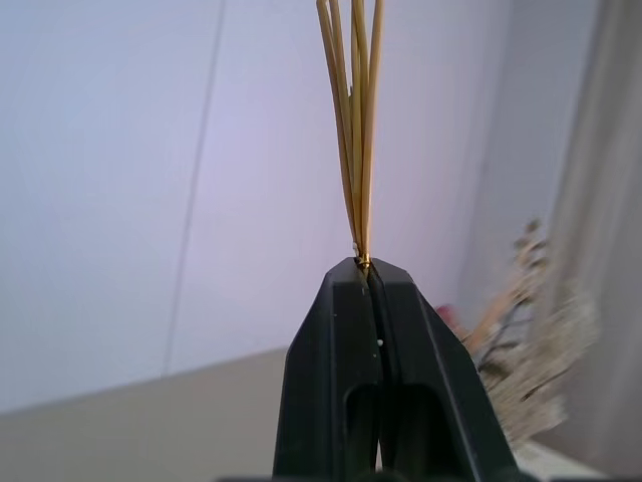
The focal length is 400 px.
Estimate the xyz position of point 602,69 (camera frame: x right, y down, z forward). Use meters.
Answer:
(0.735, -0.460, 1.017)

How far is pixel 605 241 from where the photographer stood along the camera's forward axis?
105.4 centimetres

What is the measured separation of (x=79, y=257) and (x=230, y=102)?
0.30 meters

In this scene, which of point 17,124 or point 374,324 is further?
point 17,124

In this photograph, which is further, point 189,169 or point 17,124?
point 189,169

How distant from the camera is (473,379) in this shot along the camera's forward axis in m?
0.06

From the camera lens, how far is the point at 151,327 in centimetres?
58.9

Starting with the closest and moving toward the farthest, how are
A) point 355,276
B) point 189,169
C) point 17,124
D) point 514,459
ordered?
point 514,459, point 355,276, point 17,124, point 189,169

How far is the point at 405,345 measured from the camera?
0.214ft

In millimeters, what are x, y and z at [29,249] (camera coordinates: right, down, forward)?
(-339, 6, 448)

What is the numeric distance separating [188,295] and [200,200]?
0.501ft

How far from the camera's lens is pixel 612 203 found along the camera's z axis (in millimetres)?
1038

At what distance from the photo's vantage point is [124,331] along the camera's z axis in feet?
1.84

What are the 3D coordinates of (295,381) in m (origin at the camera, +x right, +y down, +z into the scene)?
(-0.004, 0.022, 0.063)

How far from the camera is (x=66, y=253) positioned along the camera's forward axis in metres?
0.48

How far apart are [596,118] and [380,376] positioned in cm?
126.4

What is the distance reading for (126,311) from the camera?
0.56 metres

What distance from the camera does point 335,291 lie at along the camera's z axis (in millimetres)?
76

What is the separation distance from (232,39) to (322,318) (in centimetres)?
59.4

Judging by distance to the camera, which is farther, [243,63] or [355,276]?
[243,63]

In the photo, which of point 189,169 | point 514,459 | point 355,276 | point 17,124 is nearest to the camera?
point 514,459

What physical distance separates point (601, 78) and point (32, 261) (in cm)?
129.8

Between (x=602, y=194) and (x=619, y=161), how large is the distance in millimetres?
92
